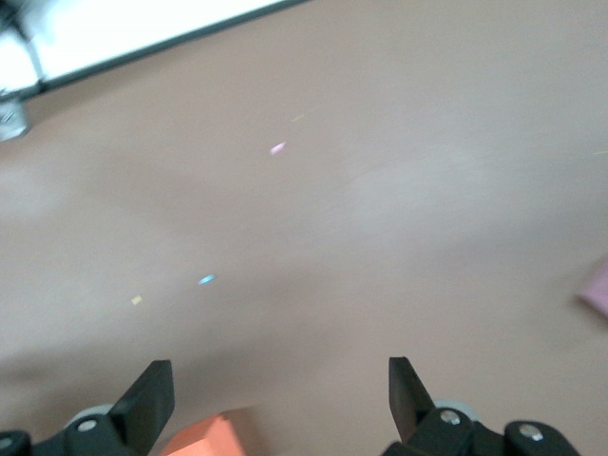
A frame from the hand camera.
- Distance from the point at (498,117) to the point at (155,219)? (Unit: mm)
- Around 420 mm
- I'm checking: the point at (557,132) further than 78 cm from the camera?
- No
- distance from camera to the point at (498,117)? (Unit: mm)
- Around 428 mm
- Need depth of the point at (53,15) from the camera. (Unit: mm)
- Around 442 mm
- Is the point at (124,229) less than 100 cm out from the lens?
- Yes
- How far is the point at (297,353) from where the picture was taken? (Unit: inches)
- Around 16.6 in
